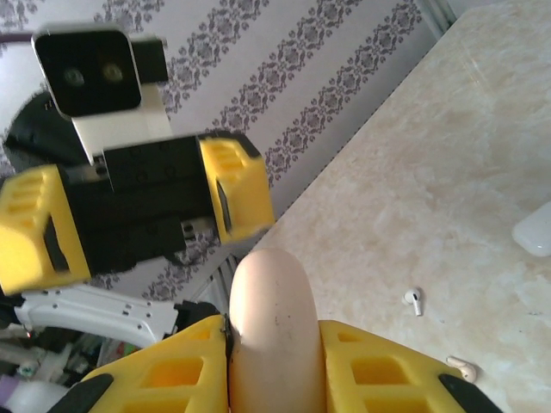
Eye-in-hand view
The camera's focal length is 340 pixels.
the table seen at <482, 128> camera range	48.4 cm
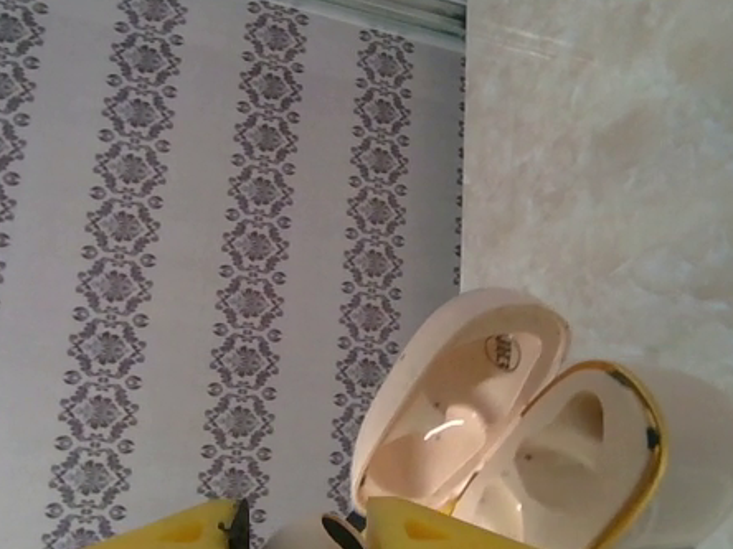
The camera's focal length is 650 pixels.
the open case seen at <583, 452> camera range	9.4 cm
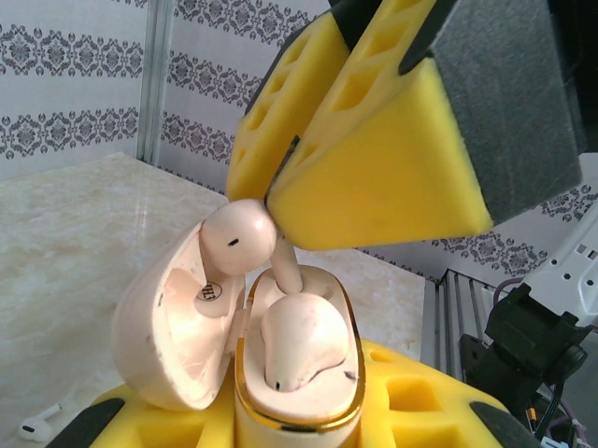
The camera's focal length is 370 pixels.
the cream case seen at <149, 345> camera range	5.4 cm
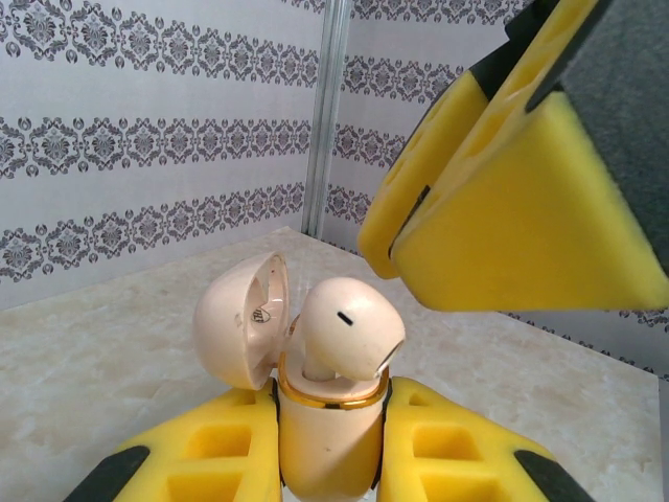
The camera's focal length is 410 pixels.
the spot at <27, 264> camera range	52.7 cm
